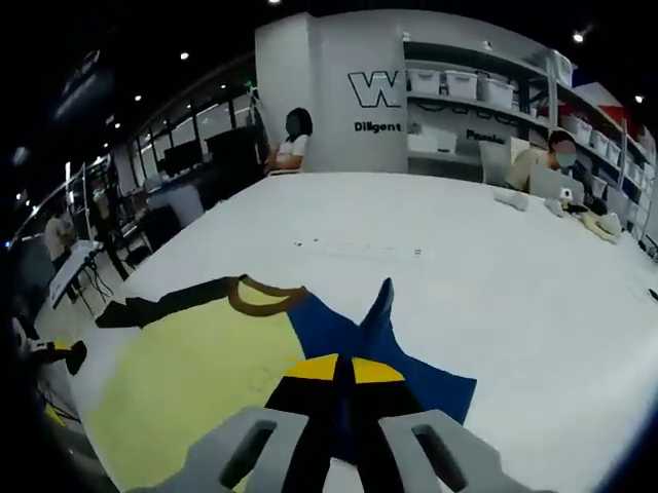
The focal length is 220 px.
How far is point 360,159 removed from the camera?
2355 millimetres

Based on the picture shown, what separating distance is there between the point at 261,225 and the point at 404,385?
522 millimetres

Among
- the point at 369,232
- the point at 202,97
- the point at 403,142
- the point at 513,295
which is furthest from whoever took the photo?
the point at 202,97

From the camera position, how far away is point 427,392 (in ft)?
0.537

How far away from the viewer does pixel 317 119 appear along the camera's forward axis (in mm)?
2082

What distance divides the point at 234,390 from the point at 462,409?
237 mm

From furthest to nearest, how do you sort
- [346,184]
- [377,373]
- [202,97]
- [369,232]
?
[202,97], [346,184], [369,232], [377,373]

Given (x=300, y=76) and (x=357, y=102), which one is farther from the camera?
(x=357, y=102)

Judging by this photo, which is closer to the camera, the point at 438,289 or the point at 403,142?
the point at 438,289

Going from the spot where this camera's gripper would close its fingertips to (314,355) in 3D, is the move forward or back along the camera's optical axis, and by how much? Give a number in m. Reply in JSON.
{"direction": "forward", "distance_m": 0.097}

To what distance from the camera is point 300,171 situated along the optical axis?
5.928 feet

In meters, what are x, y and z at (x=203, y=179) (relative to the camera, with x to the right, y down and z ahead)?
(-1.325, -0.754, 1.693)

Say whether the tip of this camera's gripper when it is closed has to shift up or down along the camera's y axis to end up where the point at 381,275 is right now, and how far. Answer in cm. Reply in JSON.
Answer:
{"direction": "up", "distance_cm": 2.6}

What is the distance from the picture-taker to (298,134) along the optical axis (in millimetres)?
1703

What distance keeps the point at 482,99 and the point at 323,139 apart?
5.937 ft

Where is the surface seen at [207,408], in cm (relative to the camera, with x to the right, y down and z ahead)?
(-14.8, 16.8, 16.4)

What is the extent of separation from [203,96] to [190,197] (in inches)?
103.58

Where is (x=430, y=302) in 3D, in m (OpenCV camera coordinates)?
(0.125, 0.063, 0.280)

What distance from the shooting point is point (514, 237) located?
39.5 centimetres

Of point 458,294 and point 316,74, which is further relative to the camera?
point 316,74

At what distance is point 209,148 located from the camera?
2856 mm

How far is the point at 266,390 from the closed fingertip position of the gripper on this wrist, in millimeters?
137

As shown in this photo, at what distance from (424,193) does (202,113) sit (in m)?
4.199

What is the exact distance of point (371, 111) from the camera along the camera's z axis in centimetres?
200.3

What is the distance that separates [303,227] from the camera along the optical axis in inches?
19.35

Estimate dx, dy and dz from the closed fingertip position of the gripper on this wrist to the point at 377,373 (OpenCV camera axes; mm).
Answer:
(6, -2, -39)

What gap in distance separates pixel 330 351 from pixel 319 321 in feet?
0.156
